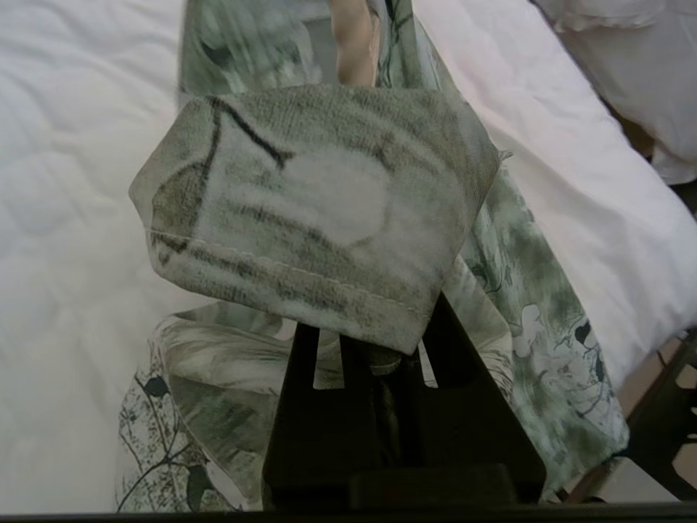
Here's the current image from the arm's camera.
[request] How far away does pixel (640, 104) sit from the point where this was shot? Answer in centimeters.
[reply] I'd say 96.6 centimeters.
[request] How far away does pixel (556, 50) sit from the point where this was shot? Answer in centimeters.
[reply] I'd say 56.5 centimeters.
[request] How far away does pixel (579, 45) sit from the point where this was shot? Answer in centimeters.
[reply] I'd say 95.8 centimeters.
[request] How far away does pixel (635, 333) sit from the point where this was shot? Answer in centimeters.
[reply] I'd say 48.4 centimeters.
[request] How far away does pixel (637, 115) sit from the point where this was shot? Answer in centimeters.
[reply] I'd say 98.5 centimeters.
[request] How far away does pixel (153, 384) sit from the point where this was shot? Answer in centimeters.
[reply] I'd say 29.9 centimeters.
